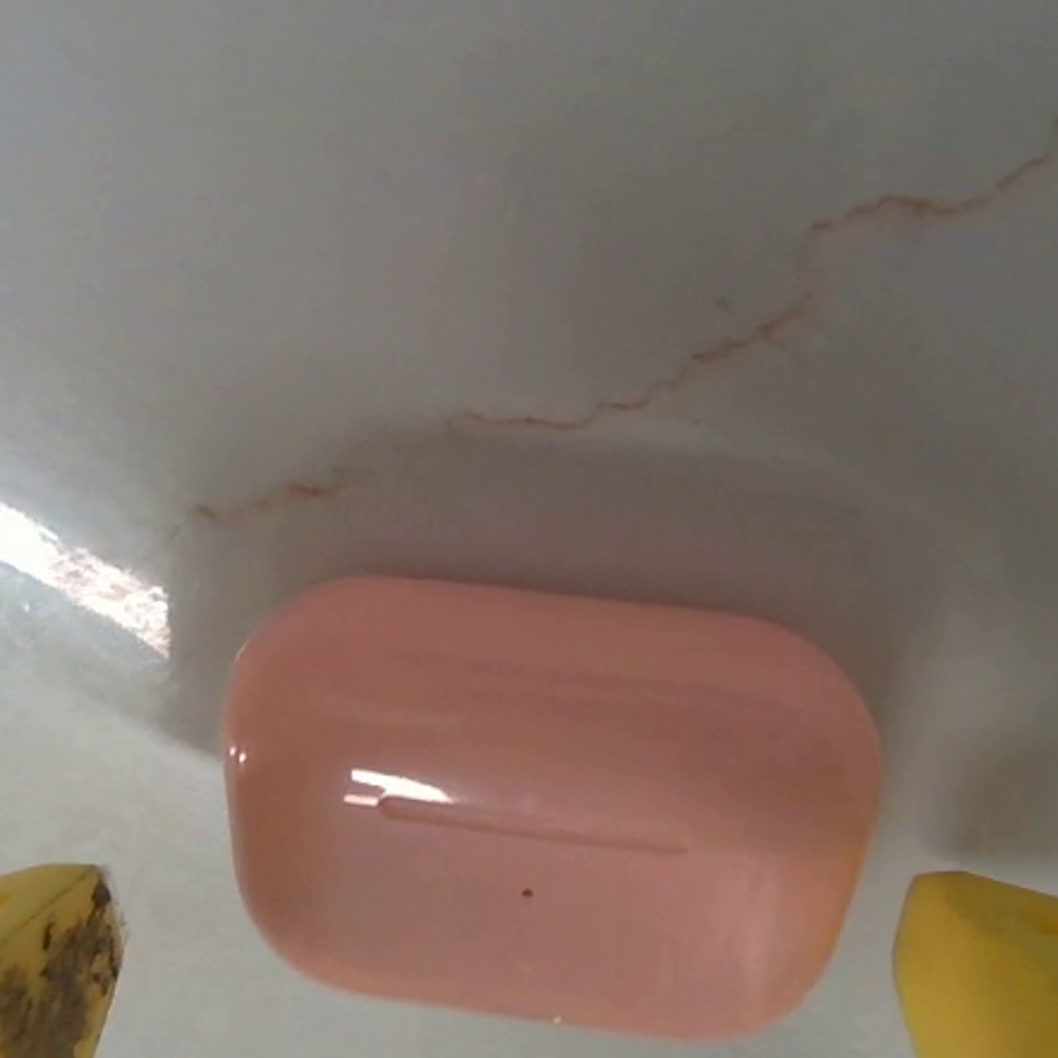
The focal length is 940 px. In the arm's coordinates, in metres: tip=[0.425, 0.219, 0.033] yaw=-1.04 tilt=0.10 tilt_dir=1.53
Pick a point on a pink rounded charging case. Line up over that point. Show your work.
Pink rounded charging case: pixel (551, 803)
Where the gripper would land: (506, 911)
Offset right in the picture ≈ 0.004 m
Offset up in the picture ≈ 0.019 m
Picture right, in the arm's axes = (cos(yaw), sin(yaw)) = (cos(-1.04), sin(-1.04)) = (0.506, -0.862)
Picture up, in the arm's axes = (-sin(yaw), cos(yaw)) = (0.862, 0.506)
Move = offset right · picture right + offset up · picture up = 0.004 · (0.506, -0.862) + 0.019 · (0.862, 0.506) = (0.018, 0.006) m
New position = tip + move = (0.425, 0.219) + (0.018, 0.006) = (0.443, 0.225) m
Distance to move = √(0.018² + 0.006²) = 0.019 m
Already lined up (within 0.02 m)? 0.019 < 0.02, so yes
